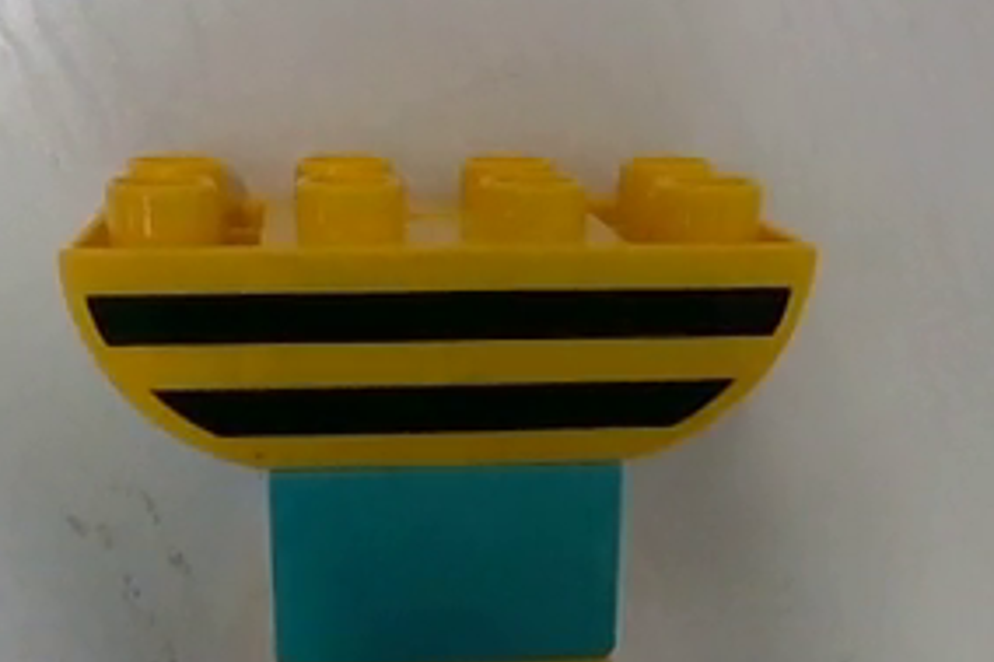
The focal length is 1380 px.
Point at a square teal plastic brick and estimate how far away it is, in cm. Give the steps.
Position in the image: (400, 565)
Edges: (275, 570), (618, 561)
Size in pixels = √((618 − 275)² + (570 − 561)²) = 343 px
Real size ≈ 3.1 cm
Distance from the camera = focal length × real size / size in pixels = 1380 × 3.1 / 343 = 12.5 cm
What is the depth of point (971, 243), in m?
0.157
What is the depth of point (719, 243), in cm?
12.0
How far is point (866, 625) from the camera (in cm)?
17.2
